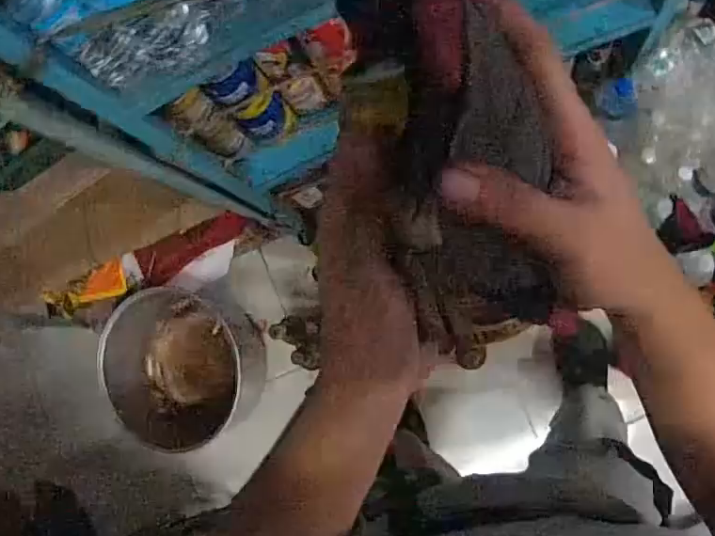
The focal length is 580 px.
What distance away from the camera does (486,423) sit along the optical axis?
114.4 centimetres

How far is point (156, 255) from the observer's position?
1.24m

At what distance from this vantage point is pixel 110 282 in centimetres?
119.4

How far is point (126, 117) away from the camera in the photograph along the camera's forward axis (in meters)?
0.55

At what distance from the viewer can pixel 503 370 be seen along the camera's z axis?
1097 mm

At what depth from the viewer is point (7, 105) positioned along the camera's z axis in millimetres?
451

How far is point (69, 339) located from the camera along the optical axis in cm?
118.9
